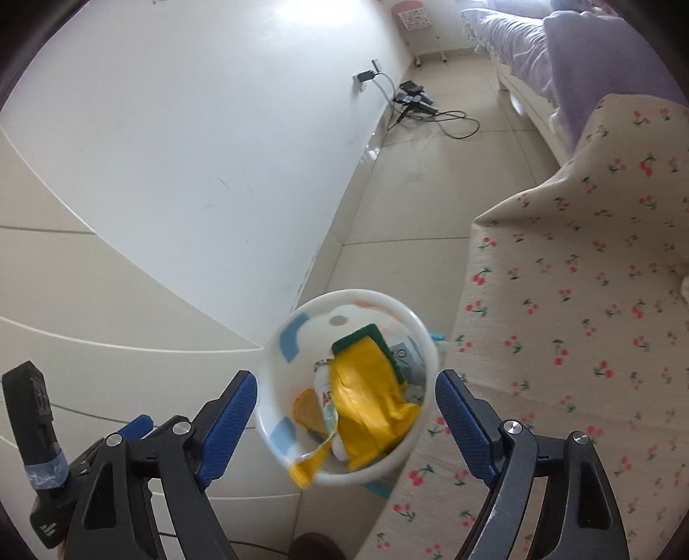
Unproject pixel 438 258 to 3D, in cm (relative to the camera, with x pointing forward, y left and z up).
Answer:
(61.3, -22.3, 10.8)

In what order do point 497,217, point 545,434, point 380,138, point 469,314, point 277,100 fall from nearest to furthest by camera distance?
point 545,434, point 469,314, point 497,217, point 277,100, point 380,138

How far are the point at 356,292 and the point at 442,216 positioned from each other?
0.534 m

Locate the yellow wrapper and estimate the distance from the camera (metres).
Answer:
(366, 405), 0.227 metres

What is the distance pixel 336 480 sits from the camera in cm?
17.9

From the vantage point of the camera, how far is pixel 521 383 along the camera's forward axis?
5.69 inches

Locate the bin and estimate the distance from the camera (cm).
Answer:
[276,414], 26.1 cm

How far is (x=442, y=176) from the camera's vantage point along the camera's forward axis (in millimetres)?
755

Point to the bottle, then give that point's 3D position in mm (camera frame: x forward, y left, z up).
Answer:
[324, 399], at (267, 23, -102)

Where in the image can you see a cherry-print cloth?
(581, 323)

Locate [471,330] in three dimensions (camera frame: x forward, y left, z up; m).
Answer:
(0.180, -0.092, -0.021)

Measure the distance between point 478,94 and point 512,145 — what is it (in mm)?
639

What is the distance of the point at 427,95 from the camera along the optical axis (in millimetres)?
1181

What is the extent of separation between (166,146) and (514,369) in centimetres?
56.3

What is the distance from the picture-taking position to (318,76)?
2.104 ft

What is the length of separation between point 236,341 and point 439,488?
336mm

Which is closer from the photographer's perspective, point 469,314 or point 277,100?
point 469,314

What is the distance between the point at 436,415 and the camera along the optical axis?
16.2cm

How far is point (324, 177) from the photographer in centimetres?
71.2

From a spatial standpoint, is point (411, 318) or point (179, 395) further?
point (179, 395)

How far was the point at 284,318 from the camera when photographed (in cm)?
60.9
